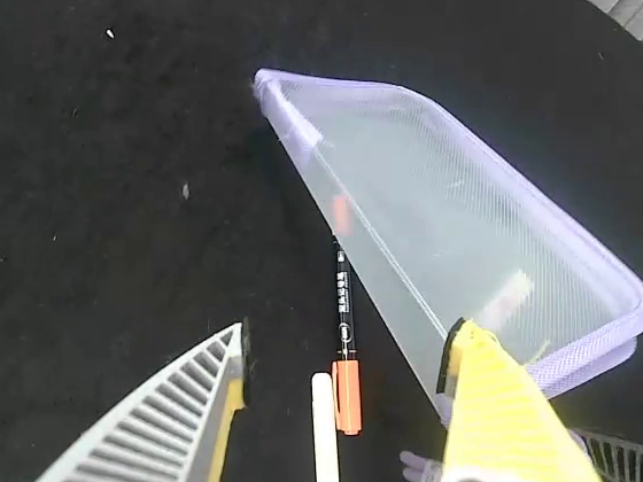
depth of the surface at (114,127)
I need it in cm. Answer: 31.4 cm
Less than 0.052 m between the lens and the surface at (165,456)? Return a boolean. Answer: False
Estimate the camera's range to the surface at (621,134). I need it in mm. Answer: 426 mm
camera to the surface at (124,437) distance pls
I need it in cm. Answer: 9.0 cm
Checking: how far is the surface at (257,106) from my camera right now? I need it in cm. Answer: 35.5 cm
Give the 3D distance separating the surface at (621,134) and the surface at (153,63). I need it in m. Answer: 0.364 m
